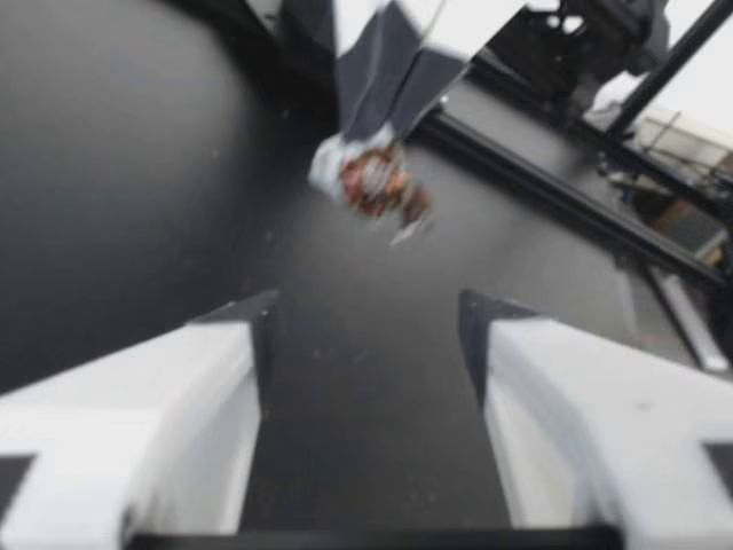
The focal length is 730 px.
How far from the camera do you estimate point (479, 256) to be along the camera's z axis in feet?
1.806

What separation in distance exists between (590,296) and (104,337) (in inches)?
15.26

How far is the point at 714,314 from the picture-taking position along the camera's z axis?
68.6 cm

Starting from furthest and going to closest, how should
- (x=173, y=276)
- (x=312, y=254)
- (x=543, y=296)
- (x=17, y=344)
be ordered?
1. (x=543, y=296)
2. (x=312, y=254)
3. (x=173, y=276)
4. (x=17, y=344)

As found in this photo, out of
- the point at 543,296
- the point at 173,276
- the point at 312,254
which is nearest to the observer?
the point at 173,276

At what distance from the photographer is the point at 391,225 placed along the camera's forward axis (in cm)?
52.1

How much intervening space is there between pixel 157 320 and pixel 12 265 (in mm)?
72

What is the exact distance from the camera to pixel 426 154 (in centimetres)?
60.7

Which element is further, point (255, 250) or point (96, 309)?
point (255, 250)

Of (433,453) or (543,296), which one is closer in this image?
(433,453)

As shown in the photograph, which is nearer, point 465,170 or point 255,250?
point 255,250

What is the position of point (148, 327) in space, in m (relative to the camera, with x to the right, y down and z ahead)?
(-0.121, 0.028, 0.366)

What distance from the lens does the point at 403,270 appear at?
49.5 centimetres

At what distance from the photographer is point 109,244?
0.386m

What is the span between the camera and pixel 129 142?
1.448 feet

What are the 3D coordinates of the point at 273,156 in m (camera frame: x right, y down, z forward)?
(-0.080, -0.079, 0.503)

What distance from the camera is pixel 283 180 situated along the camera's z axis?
1.613ft

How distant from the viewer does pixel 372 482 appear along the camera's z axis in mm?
374

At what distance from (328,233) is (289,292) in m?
0.067

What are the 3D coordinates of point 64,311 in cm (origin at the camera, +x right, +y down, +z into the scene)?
(-15.5, 1.9, 34.8)

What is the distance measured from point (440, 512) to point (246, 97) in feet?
1.050

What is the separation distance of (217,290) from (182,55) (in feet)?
0.696

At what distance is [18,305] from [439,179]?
0.343 metres
